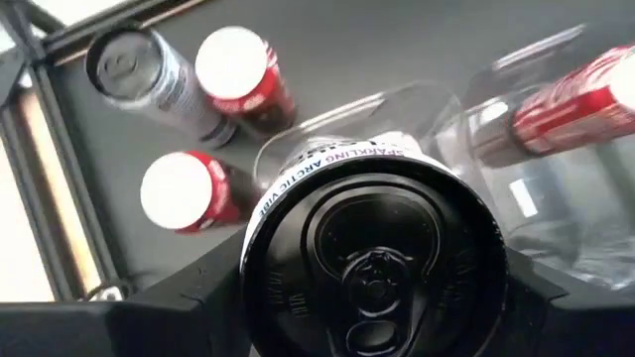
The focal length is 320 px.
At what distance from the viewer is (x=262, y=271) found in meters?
0.07

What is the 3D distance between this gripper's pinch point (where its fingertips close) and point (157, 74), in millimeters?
184

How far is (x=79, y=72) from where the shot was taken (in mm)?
386

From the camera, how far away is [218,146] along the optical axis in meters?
0.36

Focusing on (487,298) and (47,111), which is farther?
(47,111)

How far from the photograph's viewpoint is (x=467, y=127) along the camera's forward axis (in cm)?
35.7

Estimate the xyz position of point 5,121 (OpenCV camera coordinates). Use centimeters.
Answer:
(-36.4, -7.1, 36.9)

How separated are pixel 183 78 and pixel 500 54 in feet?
1.11

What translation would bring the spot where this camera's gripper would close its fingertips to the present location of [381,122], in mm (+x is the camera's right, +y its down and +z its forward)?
(59, -87, 253)

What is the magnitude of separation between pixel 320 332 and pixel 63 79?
1.550 feet

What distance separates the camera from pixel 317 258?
68mm

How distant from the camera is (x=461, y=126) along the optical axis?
358 mm

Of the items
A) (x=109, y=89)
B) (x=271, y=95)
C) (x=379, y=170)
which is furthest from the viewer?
(x=271, y=95)

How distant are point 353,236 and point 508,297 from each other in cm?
3.4

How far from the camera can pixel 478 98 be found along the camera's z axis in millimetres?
359

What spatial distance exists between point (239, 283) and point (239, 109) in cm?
20.9

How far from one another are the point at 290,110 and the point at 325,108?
49 millimetres

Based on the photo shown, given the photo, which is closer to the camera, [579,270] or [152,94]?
[152,94]

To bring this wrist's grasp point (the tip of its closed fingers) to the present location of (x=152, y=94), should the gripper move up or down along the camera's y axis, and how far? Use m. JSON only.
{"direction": "up", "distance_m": 0.079}

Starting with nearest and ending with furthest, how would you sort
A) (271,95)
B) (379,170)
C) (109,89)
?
(379,170)
(109,89)
(271,95)

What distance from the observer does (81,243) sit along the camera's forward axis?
0.36 m

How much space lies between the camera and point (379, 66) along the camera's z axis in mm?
368

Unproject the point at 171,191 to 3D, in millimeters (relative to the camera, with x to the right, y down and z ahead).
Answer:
(-112, 7, 240)

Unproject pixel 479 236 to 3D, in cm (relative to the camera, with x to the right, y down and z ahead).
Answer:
(3.4, 1.1, 6.8)

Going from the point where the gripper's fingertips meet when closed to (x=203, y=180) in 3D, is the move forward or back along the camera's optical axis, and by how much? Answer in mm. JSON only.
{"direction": "forward", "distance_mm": 131}

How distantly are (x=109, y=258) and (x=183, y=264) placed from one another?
0.08 m

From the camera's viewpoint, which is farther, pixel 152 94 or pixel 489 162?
pixel 489 162
